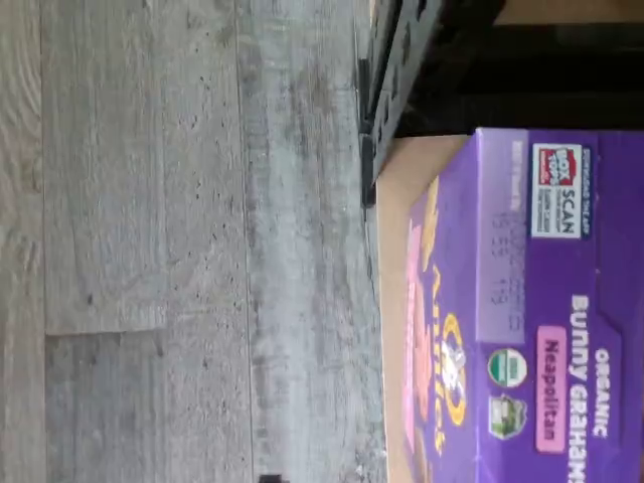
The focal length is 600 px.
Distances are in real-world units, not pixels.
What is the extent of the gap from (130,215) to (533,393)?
347 millimetres

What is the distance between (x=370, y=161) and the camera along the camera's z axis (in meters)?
0.415

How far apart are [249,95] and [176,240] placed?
0.118m

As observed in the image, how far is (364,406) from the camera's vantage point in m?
0.428

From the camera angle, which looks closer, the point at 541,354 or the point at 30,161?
the point at 541,354

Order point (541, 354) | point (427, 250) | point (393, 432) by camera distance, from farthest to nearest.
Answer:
1. point (393, 432)
2. point (427, 250)
3. point (541, 354)

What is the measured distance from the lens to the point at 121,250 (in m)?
0.433

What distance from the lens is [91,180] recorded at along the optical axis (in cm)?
43.7

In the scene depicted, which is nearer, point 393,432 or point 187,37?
point 393,432

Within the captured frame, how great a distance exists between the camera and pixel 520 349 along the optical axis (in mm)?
156

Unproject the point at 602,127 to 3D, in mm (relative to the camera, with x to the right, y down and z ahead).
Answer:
(142, -65, 320)

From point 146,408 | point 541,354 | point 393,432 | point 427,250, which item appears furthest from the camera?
point 146,408

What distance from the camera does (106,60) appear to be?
44.4 cm

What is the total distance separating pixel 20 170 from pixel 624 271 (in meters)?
0.414

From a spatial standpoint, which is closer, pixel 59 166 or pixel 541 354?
pixel 541 354

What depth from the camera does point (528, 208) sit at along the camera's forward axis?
0.519ft

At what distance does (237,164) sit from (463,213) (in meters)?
0.287

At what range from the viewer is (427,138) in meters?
0.365

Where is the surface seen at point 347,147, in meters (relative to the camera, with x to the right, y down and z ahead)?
(0.013, -0.077, 0.442)

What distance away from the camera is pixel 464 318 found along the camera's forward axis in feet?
0.566

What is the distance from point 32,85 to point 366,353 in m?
0.309

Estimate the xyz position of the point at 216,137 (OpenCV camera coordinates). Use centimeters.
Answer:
(-8.3, -8.4, 44.1)

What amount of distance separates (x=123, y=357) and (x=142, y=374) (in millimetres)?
18
